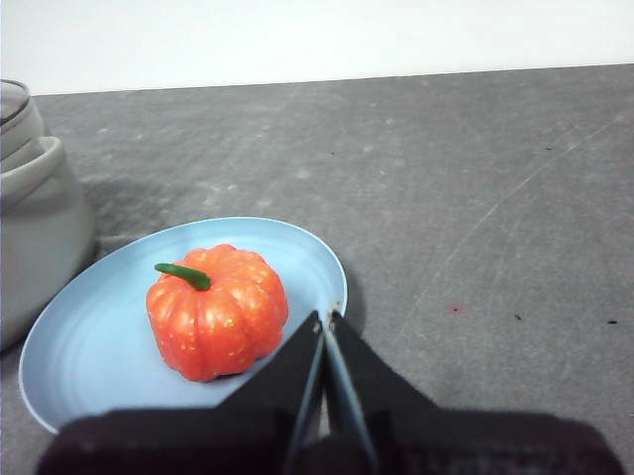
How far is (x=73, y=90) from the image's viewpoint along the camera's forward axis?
861 millimetres

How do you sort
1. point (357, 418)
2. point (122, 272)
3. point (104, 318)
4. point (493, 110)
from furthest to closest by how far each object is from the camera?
point (493, 110) > point (122, 272) > point (104, 318) > point (357, 418)

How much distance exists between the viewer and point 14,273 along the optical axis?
0.903ft

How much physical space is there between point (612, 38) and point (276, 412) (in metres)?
0.759

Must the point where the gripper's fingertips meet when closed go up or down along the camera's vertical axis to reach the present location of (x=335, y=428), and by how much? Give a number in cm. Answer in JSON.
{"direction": "down", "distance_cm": 2.0}

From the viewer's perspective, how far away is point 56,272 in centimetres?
30.5

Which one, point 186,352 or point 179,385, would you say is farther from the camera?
point 179,385

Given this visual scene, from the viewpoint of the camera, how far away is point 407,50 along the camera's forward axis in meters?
0.694

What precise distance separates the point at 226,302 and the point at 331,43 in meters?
0.589

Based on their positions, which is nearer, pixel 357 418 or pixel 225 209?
pixel 357 418

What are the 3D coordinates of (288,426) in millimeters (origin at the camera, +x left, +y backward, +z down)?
(6, -70, 30)

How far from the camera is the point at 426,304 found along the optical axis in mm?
295

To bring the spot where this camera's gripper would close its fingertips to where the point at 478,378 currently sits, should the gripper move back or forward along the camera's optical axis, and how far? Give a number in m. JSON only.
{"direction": "forward", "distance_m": 0.112}

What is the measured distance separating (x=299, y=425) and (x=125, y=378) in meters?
0.227

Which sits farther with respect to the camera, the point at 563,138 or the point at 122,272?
the point at 563,138

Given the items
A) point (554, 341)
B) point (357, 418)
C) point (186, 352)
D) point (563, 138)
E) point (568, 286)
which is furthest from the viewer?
point (563, 138)

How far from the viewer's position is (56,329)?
29.2cm

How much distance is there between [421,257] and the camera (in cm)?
33.5

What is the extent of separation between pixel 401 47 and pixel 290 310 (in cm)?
53.9

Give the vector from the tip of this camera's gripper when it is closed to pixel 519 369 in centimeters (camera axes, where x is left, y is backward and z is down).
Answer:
(-10.7, -11.3, 4.8)

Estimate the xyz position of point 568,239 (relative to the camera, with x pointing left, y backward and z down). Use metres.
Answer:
(-0.179, -0.331, 0.003)

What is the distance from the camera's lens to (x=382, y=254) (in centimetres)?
34.3

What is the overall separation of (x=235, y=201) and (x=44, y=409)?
0.813ft

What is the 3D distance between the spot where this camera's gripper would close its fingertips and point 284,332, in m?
0.158

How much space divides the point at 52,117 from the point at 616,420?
84.5 centimetres

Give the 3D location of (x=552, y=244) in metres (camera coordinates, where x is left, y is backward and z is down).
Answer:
(-0.166, -0.329, 0.006)

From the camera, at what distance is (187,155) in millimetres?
547
